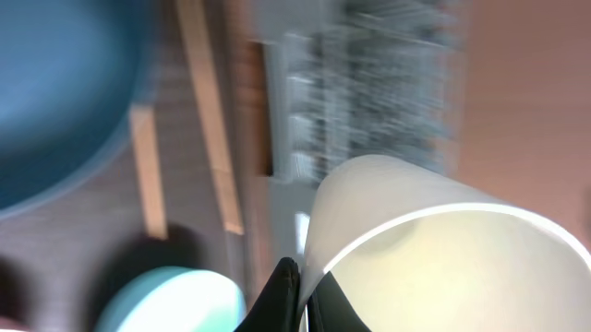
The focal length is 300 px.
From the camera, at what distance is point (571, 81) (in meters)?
0.622

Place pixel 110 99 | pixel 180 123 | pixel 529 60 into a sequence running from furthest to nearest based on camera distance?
pixel 529 60 → pixel 180 123 → pixel 110 99

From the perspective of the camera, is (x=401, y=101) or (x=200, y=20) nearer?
(x=200, y=20)

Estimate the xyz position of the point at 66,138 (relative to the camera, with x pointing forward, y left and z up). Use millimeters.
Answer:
(182, 141, 17)

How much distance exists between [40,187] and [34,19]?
0.104 meters

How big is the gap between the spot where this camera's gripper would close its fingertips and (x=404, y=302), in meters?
0.052

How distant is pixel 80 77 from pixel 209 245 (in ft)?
0.623

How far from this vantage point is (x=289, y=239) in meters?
0.357

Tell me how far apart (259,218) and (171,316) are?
0.452 feet

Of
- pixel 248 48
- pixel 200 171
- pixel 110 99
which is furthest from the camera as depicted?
pixel 248 48

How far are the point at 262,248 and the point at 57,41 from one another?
28.7cm

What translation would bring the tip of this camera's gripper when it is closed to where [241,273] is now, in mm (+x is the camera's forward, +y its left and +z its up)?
(255, 65, -91)

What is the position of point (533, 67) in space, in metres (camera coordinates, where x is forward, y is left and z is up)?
(0.656, -0.521, 0.219)

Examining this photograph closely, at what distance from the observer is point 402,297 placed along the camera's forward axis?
12.0 centimetres

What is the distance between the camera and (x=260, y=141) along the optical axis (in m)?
0.348

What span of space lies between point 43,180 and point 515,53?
2.786 feet

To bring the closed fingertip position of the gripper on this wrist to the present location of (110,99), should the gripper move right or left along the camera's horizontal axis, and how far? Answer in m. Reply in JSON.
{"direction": "left", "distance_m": 0.119}

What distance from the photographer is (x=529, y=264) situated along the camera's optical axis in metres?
0.099

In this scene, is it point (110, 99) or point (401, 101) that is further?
point (401, 101)

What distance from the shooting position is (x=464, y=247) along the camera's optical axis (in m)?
0.119

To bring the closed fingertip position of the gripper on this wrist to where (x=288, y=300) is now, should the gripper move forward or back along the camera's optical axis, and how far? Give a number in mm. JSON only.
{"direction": "back", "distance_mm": 28}

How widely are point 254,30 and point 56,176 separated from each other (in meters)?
0.222

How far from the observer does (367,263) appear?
0.139 m

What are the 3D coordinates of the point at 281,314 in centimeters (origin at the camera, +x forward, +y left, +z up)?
(6.2, 0.3, -3.1)

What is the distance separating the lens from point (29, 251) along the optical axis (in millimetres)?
195

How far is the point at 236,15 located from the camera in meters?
0.300

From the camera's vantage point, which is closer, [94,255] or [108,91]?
[108,91]
